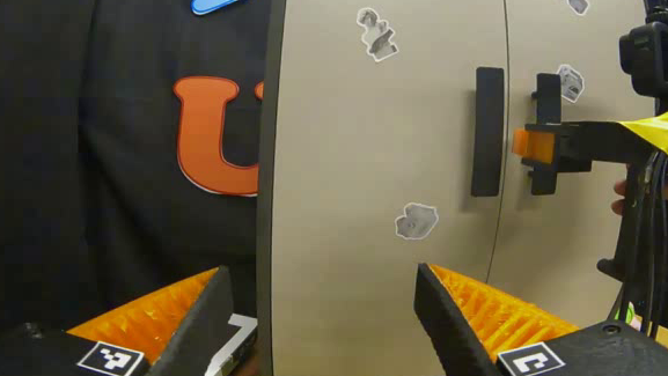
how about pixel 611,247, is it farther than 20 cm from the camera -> yes
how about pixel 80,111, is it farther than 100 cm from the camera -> no
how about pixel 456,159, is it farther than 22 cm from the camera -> yes
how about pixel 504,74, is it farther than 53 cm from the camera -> no
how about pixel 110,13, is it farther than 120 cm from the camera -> no
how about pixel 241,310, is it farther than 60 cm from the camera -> yes
